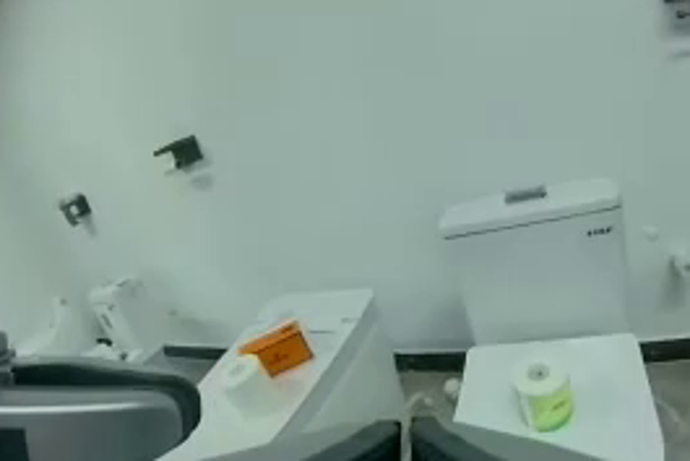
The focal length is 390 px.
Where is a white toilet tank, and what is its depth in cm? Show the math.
Location: (540, 264)
Opposite edges: (458, 271), (624, 254)
Apparent size = sqrt((624 - 458)^2 + (271 - 254)^2) = 167 px
True size ≈ 34.1 cm
Distance from the camera = focal length * true size / apparent size = 390 * 34.1 / 167 = 79.6 cm
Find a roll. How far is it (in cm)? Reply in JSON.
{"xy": [540, 384], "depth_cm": 59.7}
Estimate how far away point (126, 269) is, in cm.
199.2
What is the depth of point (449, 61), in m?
1.01
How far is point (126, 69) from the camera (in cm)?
141.7
